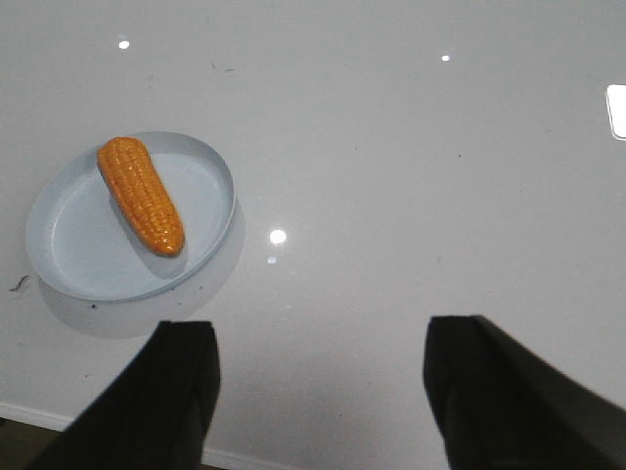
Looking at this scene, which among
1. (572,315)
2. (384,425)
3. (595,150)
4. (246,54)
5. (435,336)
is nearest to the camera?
(435,336)

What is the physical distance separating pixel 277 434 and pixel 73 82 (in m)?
0.452

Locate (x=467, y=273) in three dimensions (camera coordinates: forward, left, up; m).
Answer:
(0.392, -0.127, -0.040)

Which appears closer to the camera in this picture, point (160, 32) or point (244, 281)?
point (244, 281)

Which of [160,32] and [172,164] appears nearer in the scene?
[172,164]

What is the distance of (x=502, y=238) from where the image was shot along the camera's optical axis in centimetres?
40.7

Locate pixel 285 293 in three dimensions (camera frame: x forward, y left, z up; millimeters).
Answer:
(393, 20, -57)

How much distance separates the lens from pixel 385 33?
0.569m

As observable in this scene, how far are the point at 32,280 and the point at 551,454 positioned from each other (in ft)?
1.442

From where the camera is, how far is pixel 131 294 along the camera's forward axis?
1.314ft

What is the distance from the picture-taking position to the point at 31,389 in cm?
36.4

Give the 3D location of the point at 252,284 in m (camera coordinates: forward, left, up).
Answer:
(0.400, 0.047, -0.050)

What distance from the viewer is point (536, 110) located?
0.485 m

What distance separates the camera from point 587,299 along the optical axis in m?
0.373

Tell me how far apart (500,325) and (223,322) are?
21.3 cm

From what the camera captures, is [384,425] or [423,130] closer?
[384,425]

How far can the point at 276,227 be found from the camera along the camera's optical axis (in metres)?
0.429

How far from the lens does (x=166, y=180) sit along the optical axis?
467 millimetres

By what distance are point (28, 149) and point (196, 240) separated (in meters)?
0.224

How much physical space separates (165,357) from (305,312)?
0.291m

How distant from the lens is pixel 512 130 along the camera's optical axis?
472 millimetres

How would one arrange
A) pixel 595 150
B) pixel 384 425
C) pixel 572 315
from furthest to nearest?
pixel 595 150 → pixel 572 315 → pixel 384 425

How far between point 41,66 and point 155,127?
191mm
